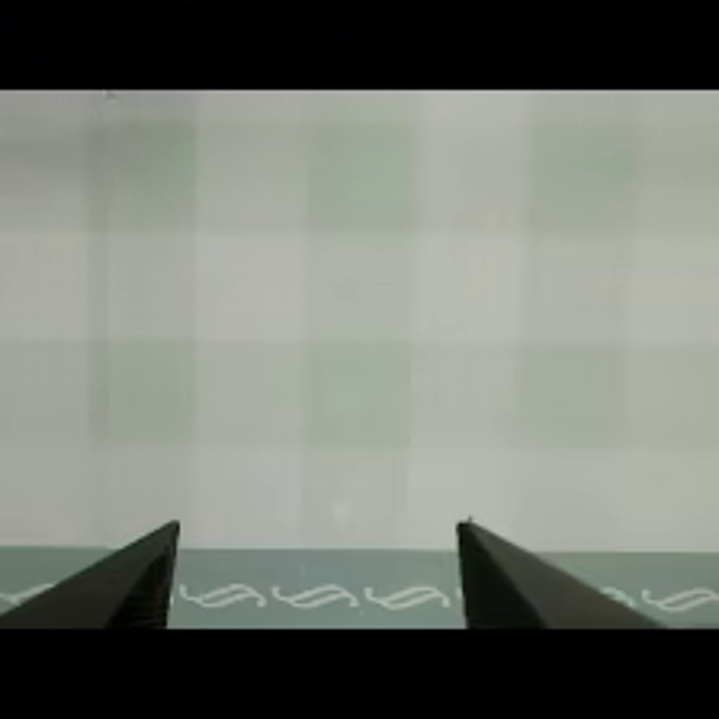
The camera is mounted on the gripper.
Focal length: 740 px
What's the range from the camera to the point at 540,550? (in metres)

0.298

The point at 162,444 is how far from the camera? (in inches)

11.5

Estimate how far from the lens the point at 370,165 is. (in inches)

11.1

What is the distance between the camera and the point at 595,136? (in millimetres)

281

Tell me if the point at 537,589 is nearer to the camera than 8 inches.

yes

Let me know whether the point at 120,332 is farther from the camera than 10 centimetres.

yes

